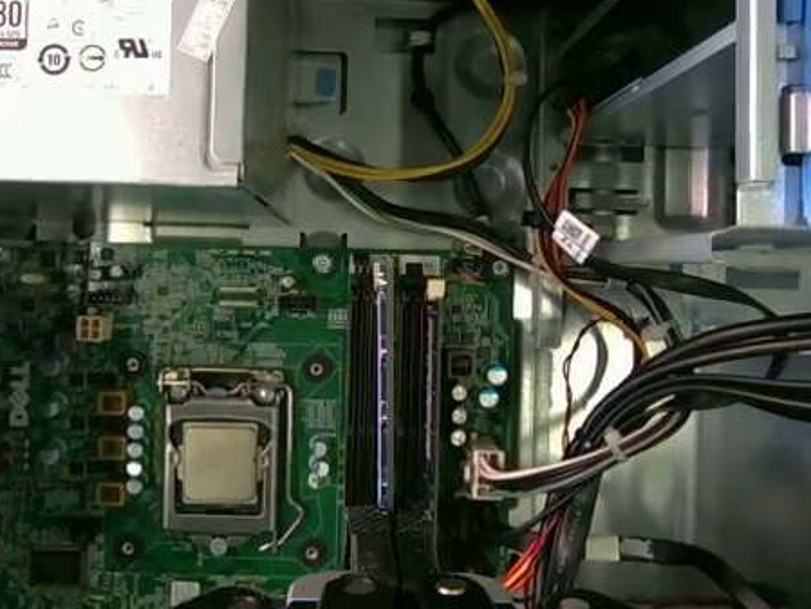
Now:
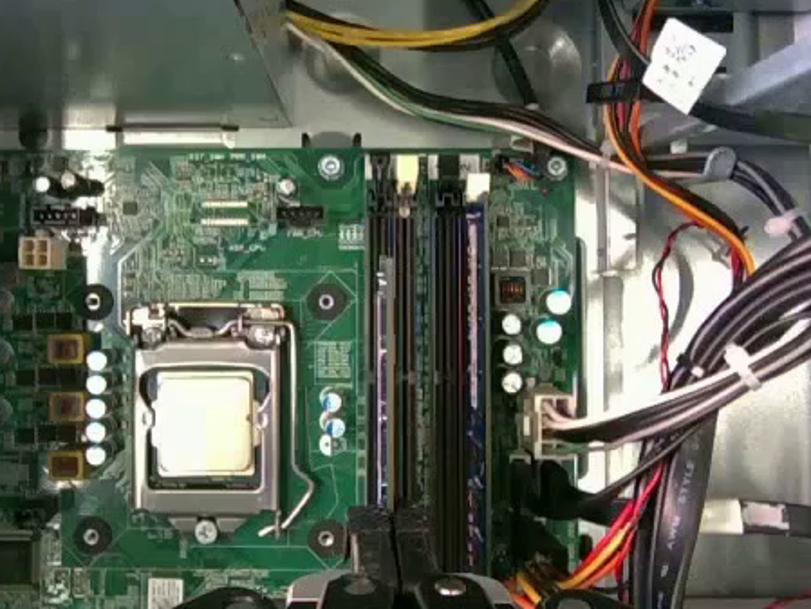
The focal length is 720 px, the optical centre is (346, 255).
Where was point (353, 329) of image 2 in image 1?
[336, 391]
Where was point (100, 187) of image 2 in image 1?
[139, 274]
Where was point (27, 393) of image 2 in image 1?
[79, 435]
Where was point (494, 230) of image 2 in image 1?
[449, 316]
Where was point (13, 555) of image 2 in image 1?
[65, 562]
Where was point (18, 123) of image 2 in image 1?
[72, 218]
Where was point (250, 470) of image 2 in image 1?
[254, 500]
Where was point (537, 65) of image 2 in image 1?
[489, 181]
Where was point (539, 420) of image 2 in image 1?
[476, 469]
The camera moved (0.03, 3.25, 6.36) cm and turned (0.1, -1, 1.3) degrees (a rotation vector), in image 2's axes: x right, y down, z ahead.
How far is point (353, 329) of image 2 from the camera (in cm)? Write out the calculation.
Same point in image 1: (336, 391)
Lens distortion: small
Without the rotation = (336, 391) rotated by (-0.1, 1, -1.3) degrees = (352, 392)
Parallax in y = 392 - 329 = 63 px
Pixels from centre = 392 - 255 = 137 px
Depth = (focal length * move down - pixels from centre * move ahead) / parallax = (720 * 3.25 - 137 * 6.36) / 63 = (2340 - 871.32) / 63 = 1468.68 / 63 = 23.3 cm
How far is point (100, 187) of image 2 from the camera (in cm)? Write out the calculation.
Same point in image 1: (139, 274)
Lens distortion: small
Without the rotation = (139, 274) rotated by (-0.1, 1, -1.3) degrees = (153, 280)
Parallax in y = 280 - 187 = 93 px
Pixels from centre = 280 - 255 = 25 px
Depth = (focal length * move down - pixels from centre * move ahead) / parallax = (720 * 3.25 - 25 * 6.36) / 93 = (2340 - 159) / 93 = 2181 / 93 = 23.5 cm
